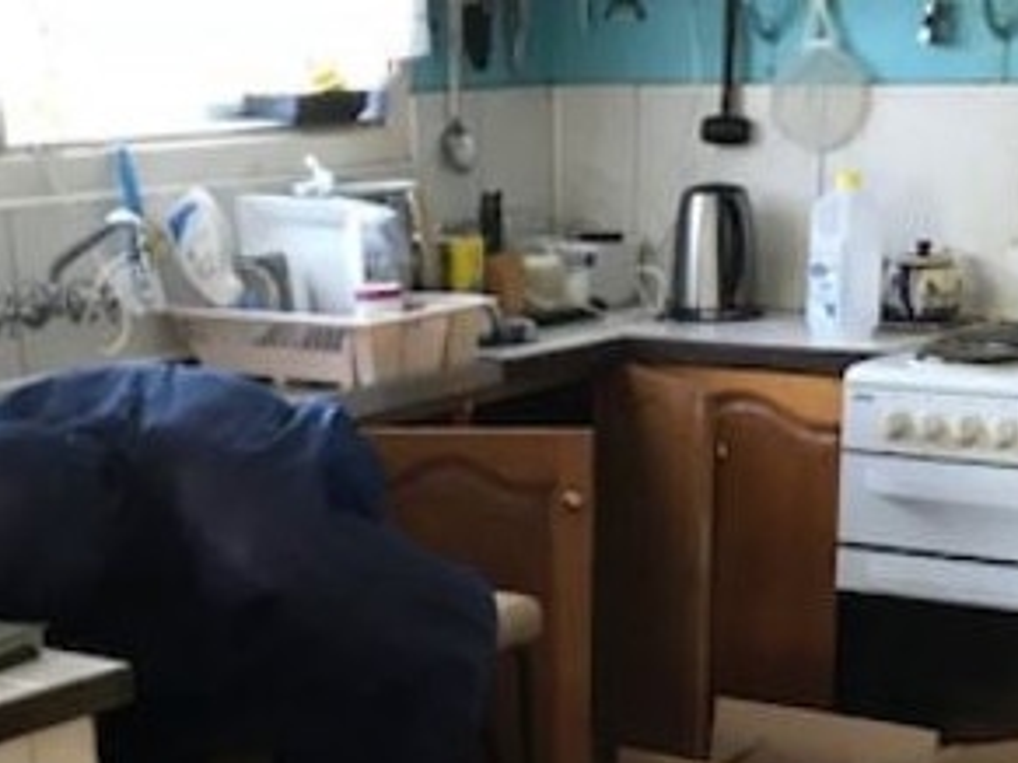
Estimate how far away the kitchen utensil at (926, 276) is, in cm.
353.3
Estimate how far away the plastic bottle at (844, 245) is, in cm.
349.0
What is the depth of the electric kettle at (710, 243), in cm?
368.6
